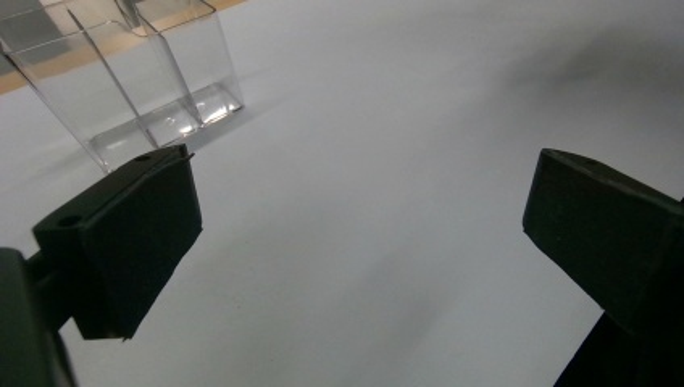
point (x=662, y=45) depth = 340 mm
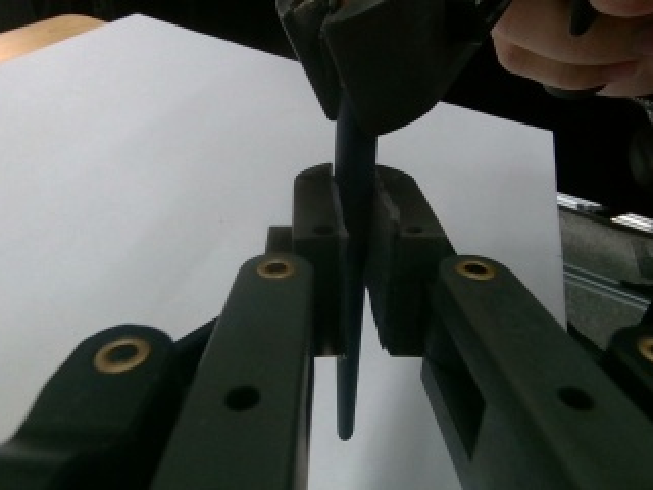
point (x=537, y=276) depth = 291 mm
